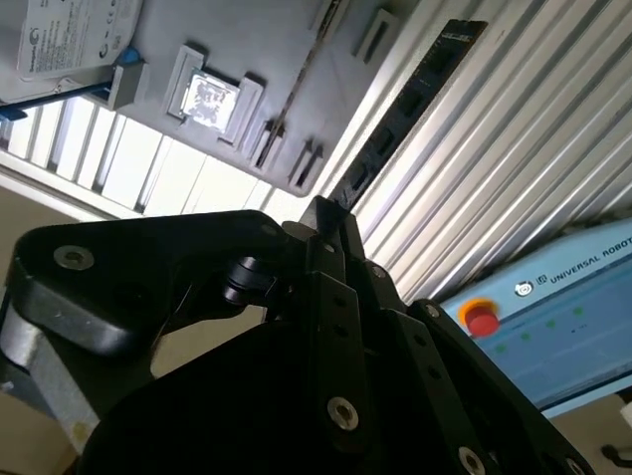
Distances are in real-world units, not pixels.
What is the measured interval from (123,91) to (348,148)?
0.178 meters

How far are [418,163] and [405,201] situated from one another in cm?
3.7

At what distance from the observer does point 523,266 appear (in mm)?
362

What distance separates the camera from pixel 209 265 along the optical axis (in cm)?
9.3

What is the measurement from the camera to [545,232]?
0.379m

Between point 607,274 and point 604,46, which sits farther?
point 607,274

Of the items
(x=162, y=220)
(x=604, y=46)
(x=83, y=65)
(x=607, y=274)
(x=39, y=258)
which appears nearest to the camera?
(x=39, y=258)

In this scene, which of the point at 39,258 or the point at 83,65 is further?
the point at 83,65

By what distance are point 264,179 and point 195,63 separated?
10.5 cm

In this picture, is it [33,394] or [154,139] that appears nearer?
[33,394]

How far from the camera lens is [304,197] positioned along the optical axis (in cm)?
35.8

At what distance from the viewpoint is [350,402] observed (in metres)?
0.065

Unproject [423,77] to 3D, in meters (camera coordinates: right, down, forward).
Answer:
(0.038, -0.056, 0.136)

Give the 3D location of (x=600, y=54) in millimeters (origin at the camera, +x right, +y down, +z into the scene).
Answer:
(221, -142, 302)

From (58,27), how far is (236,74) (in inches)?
4.90

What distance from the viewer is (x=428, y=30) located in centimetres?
29.3

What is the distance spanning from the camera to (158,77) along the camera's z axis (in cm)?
29.9

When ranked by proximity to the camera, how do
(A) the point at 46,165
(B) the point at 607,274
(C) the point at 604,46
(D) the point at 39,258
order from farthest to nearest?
1. (B) the point at 607,274
2. (A) the point at 46,165
3. (C) the point at 604,46
4. (D) the point at 39,258

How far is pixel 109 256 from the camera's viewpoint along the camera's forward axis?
75 millimetres

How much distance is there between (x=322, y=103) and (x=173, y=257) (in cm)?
25.7

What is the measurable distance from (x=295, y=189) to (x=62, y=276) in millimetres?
267

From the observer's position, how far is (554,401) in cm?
45.5

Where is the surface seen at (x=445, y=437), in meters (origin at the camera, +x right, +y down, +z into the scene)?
(0.021, 0.032, 0.063)
